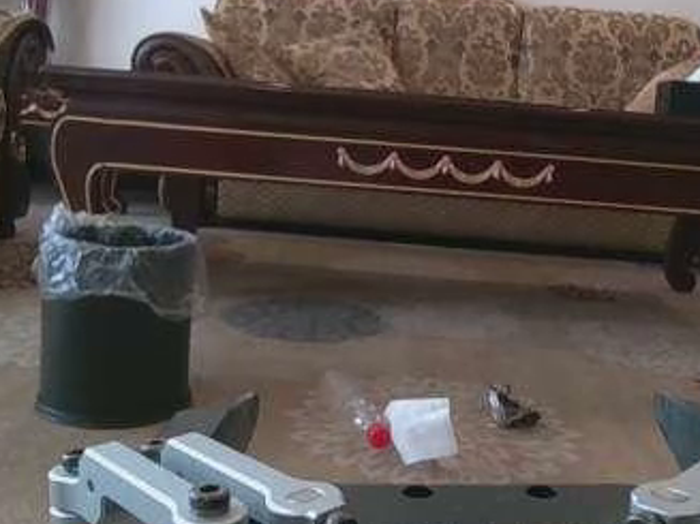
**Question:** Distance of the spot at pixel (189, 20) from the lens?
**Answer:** 12.3 ft

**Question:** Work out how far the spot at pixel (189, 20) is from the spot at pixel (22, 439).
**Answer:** 9.5 ft

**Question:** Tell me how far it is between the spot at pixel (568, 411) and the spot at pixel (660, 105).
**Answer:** 2.8 ft

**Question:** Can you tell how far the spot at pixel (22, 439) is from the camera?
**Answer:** 3.9 ft

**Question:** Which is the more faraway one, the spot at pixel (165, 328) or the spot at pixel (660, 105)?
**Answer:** The spot at pixel (660, 105)

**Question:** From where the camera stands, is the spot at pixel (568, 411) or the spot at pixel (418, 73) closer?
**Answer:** The spot at pixel (568, 411)

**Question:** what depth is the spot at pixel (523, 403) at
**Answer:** 4.7 ft

